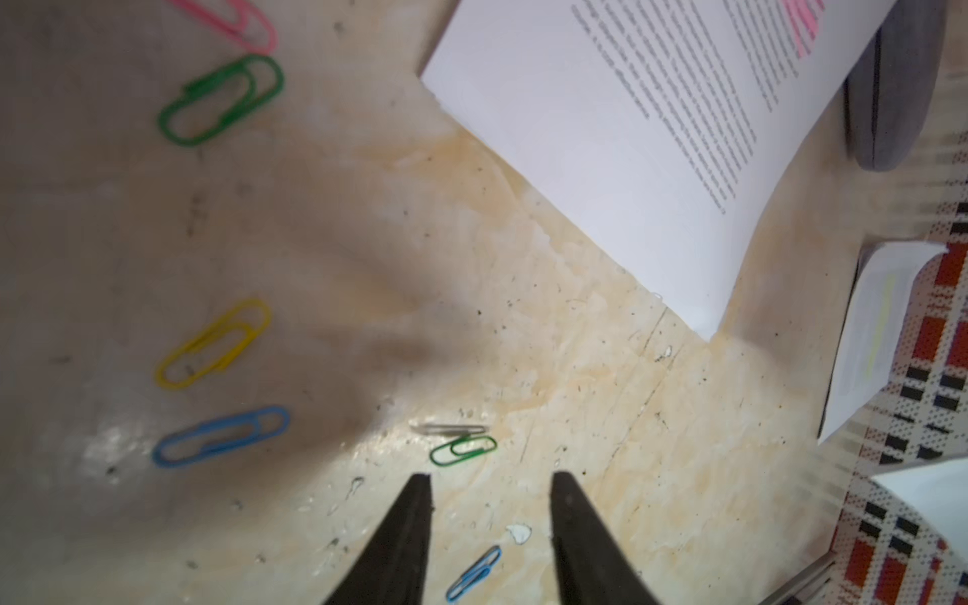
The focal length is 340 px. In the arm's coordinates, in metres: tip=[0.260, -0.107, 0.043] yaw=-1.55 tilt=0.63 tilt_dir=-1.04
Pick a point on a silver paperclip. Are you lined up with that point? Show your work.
Silver paperclip: at (448, 429)
Going straight down, the gripper lands at: (439, 433)
Offset right in the image ≈ 0.004 m
Offset up in the image ≈ 0.000 m
Image right, in the arm's axes = (cos(yaw), sin(yaw)) = (cos(-1.55), sin(-1.55)) = (0.021, -1.000)
Image up, in the arm's axes = (-sin(yaw), cos(yaw)) = (1.000, 0.021)
Move = offset right * image right + offset up * image up = 0.004 * (0.021, -1.000) + 0.000 * (1.000, 0.021) = (0.000, -0.004) m
New position = tip + move = (0.260, -0.107) + (0.000, -0.004) = (0.260, -0.111) m
Length of the move = sqrt(0.000^2 + (-0.004)^2) = 0.004 m
Lined up (within 0.02 m)? 0.004 < 0.02, so yes
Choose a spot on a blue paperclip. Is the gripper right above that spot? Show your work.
Blue paperclip: at (477, 569)
Going straight down, the gripper lands at: (439, 433)
Offset right in the image ≈ 0.017 m
Offset up in the image ≈ -0.066 m
Image right, in the arm's axes = (cos(yaw), sin(yaw)) = (cos(-1.55), sin(-1.55)) = (0.021, -1.000)
Image up, in the arm's axes = (-sin(yaw), cos(yaw)) = (1.000, 0.021)
Move = offset right * image right + offset up * image up = 0.017 * (0.021, -1.000) + (-0.066) * (1.000, 0.021) = (-0.066, -0.018) m
New position = tip + move = (0.260, -0.107) + (-0.066, -0.018) = (0.194, -0.125) m
Length of the move = sqrt((-0.066)^2 + (-0.018)^2) = 0.068 m
Lined up (within 0.02 m)? 0.068 >= 0.02, so no
